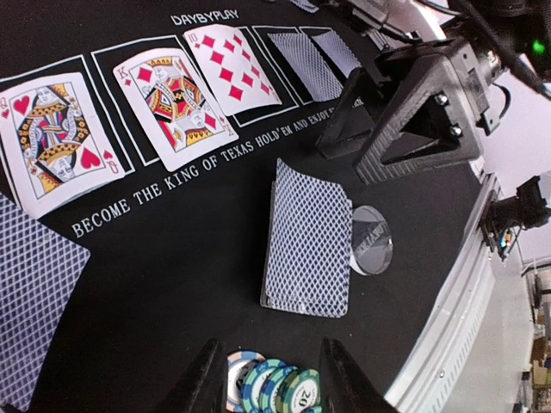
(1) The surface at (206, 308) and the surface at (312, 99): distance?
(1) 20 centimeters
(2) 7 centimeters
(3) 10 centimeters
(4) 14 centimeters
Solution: 1
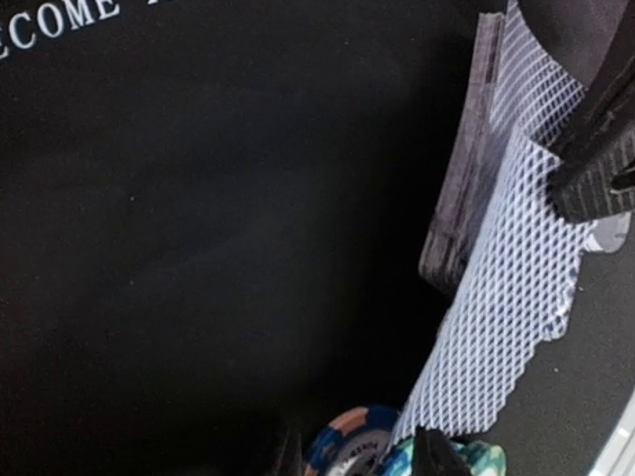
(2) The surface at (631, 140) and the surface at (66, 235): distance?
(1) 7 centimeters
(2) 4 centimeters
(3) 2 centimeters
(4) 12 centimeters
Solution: 4
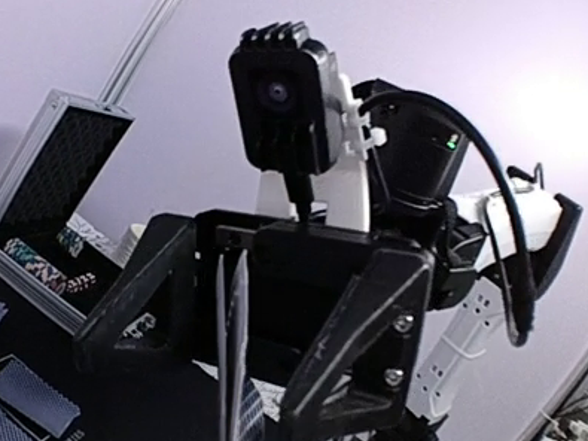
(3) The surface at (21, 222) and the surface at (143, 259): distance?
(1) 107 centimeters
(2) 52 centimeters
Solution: 2
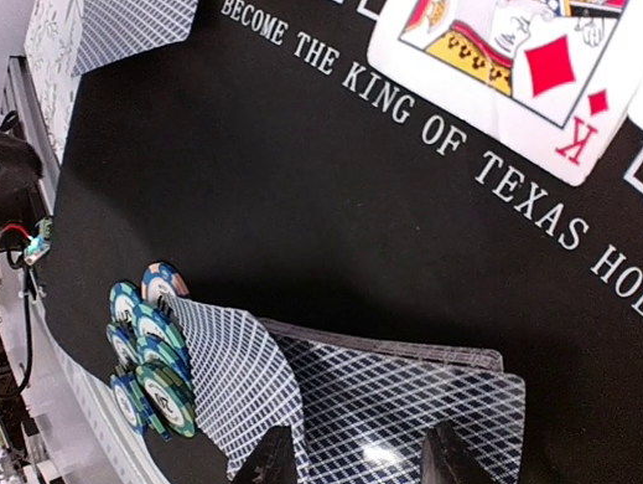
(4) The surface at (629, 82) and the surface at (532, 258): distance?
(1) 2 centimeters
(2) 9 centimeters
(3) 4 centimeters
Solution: 3
